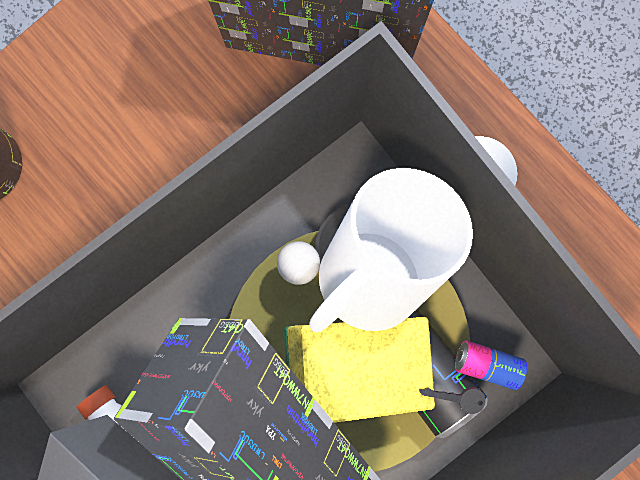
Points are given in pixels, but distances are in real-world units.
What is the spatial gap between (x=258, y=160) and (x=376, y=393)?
0.19m

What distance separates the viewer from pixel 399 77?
1.551 feet

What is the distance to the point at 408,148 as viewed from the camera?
579 mm

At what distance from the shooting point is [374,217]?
52.2cm

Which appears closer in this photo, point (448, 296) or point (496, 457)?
point (496, 457)

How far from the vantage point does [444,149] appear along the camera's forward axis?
0.49 m

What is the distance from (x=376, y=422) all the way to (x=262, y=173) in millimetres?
240

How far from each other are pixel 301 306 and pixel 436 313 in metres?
0.12

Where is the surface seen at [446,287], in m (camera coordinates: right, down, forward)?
(0.110, 0.041, 0.626)

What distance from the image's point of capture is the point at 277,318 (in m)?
0.64

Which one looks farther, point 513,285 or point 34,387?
point 34,387

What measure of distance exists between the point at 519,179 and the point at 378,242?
0.19m

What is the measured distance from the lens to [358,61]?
471 millimetres

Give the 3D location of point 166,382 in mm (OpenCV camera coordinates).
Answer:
(-88, 82, 417)

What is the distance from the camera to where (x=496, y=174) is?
43.9 cm

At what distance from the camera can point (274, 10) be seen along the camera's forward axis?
1.841ft

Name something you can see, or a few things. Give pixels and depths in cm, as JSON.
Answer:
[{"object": "key", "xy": [463, 398], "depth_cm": 54.3}, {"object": "ball", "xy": [298, 263], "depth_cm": 56.6}]

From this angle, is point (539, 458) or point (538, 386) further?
point (538, 386)
